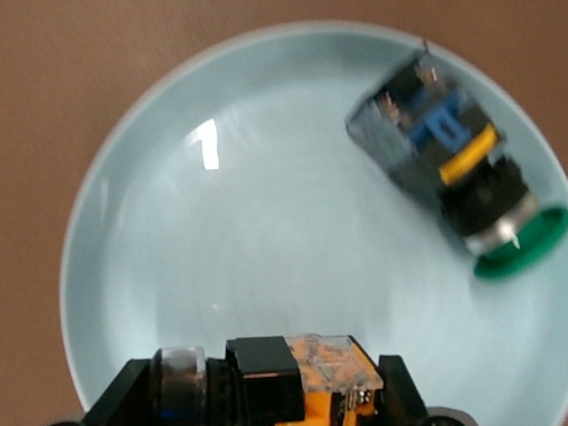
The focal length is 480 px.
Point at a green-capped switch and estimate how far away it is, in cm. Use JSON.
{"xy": [459, 177], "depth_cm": 15.3}
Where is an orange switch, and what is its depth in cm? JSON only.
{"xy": [293, 405], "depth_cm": 13.1}
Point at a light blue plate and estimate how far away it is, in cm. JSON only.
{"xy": [268, 226], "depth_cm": 18.3}
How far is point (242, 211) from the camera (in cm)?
18.3
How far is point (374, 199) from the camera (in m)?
0.19
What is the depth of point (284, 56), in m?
0.18
